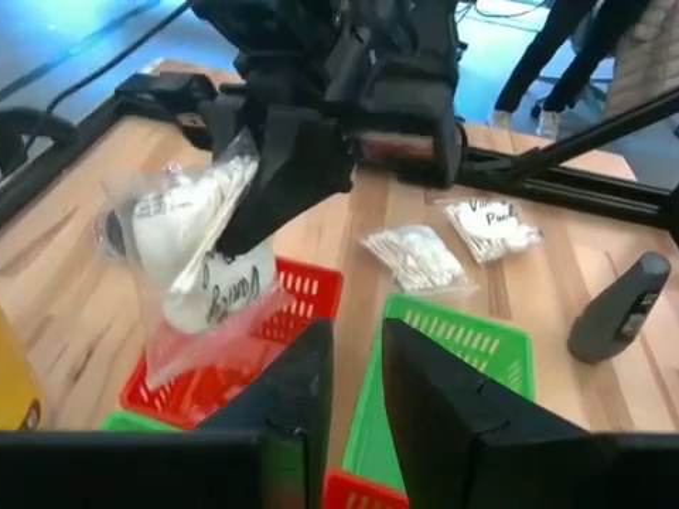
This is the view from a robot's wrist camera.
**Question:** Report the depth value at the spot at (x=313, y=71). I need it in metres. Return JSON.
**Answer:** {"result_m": 0.230}

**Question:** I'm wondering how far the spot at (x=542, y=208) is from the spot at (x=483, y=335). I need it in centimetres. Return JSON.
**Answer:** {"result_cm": 29.9}

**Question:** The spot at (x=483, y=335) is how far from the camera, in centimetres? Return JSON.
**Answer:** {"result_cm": 36.0}

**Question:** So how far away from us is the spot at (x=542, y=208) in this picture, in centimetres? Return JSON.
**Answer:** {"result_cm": 59.1}

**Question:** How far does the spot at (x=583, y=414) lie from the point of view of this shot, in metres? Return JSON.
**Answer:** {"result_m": 0.377}

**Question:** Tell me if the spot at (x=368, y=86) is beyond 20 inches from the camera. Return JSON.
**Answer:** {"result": false}

